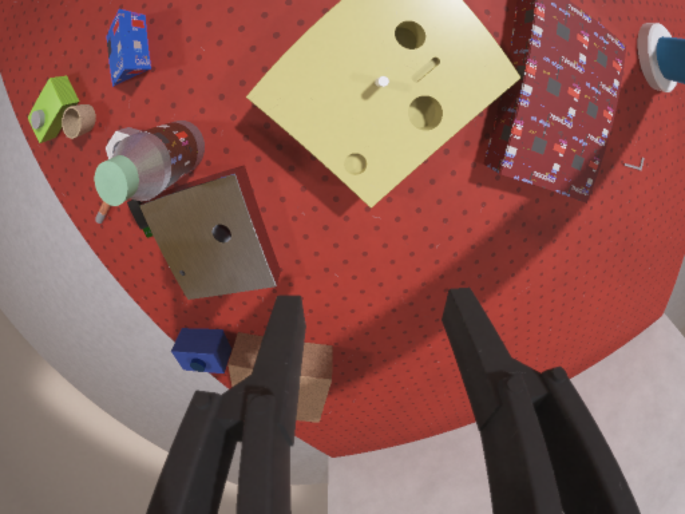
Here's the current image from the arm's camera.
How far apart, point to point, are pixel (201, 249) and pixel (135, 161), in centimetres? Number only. 11.7
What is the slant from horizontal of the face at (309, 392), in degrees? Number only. 0
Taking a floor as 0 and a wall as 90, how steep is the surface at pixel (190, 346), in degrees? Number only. 88
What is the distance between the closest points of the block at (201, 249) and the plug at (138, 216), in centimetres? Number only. 1.6
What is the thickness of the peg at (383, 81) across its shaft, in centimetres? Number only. 0.6
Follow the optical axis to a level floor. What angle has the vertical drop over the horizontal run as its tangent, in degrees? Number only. 58
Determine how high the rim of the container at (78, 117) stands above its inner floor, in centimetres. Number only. 2.1
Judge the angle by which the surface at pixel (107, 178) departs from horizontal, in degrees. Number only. 0
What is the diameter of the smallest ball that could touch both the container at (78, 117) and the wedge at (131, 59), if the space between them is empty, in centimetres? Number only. 3.5
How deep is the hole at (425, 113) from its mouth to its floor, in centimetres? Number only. 1.7
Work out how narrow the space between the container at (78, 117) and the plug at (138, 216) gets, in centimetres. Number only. 9.1
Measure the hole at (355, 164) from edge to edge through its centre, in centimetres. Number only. 1.6
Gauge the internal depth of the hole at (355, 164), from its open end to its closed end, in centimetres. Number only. 0.6
